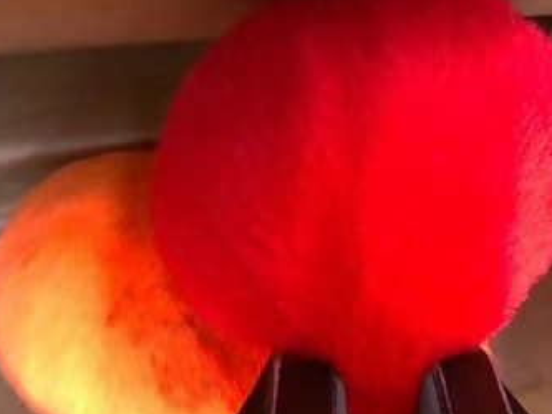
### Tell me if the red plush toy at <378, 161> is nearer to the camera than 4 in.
Yes

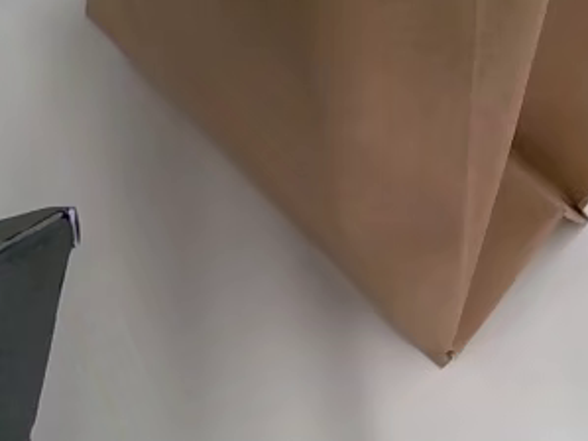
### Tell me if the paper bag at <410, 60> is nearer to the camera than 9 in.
Yes

